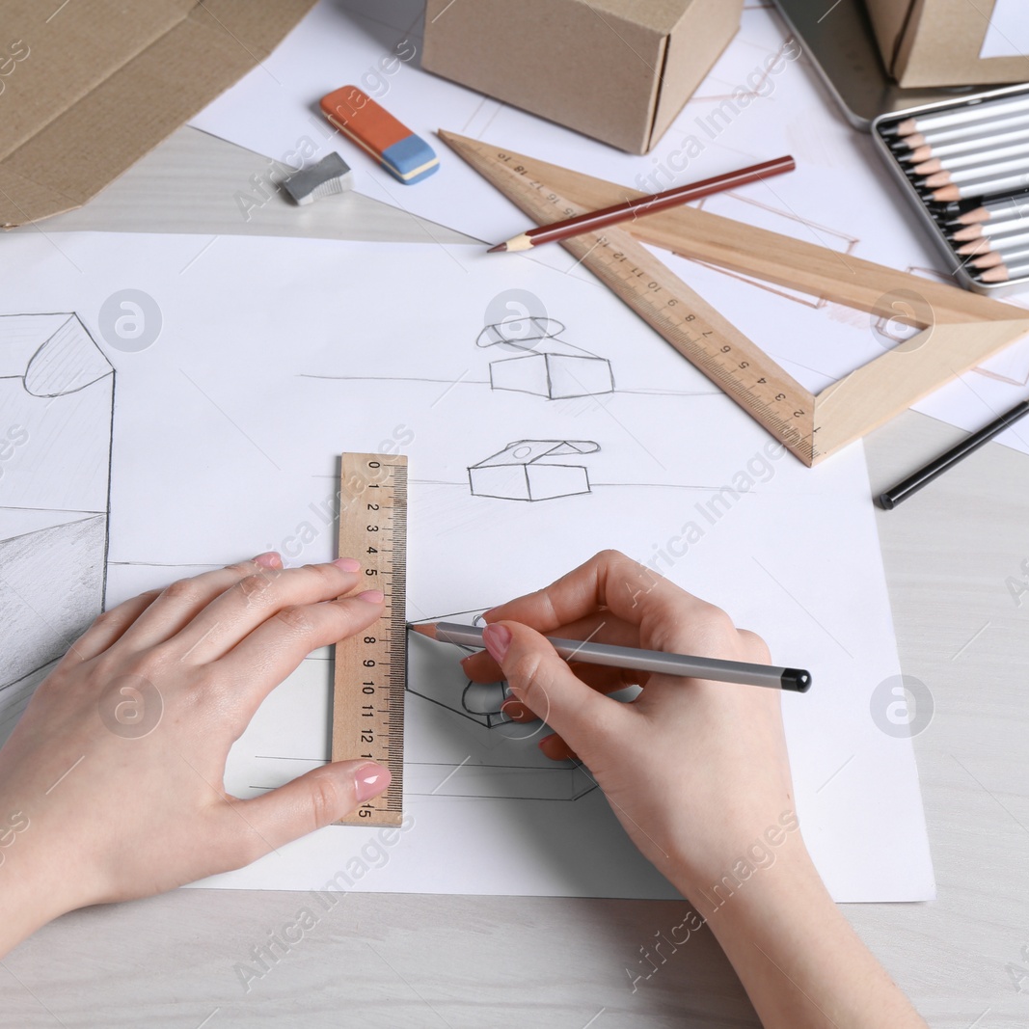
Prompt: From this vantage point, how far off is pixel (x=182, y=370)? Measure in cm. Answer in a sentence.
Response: Pixel (x=182, y=370) sits about 54.0 centimetres away.

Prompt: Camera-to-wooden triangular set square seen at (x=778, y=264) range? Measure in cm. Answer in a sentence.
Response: Its depth is about 56.5 centimetres.

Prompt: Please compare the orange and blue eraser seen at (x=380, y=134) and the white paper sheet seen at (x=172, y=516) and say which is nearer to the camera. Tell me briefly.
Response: Should be the white paper sheet.

